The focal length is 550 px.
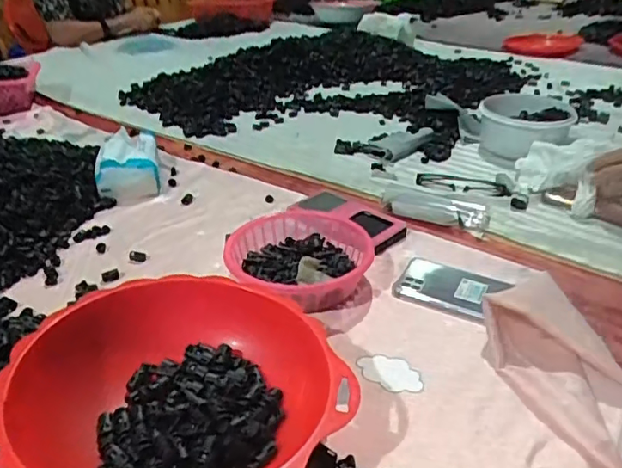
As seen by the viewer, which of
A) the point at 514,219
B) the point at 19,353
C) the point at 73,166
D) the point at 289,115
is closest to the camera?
the point at 19,353

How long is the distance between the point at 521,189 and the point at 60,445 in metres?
0.73

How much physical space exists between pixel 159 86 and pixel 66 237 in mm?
618

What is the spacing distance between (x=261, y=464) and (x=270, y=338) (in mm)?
111

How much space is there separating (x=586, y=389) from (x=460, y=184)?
0.44 metres

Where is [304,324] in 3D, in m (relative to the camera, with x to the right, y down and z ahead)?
(-0.005, 0.077, 0.472)

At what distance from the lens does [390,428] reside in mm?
466

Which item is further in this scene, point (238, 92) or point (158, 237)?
point (238, 92)

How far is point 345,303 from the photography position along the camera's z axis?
617 millimetres

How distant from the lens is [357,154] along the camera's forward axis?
101.3 centimetres

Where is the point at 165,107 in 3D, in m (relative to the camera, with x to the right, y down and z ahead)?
(-0.321, -0.277, 1.219)

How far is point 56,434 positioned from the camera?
404 mm

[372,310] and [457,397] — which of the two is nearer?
[457,397]

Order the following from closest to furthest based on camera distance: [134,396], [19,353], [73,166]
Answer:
[19,353]
[134,396]
[73,166]

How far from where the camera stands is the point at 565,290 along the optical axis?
65.5 centimetres

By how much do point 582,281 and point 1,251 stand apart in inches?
28.23

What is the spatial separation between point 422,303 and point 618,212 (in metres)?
0.40

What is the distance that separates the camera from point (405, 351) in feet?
1.80

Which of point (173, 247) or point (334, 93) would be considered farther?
point (334, 93)

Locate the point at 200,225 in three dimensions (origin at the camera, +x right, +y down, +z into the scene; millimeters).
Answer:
(-154, -11, 774)

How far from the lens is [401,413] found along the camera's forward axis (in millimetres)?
479

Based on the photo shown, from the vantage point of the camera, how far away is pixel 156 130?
1162 mm

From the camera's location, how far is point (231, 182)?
91.0 cm
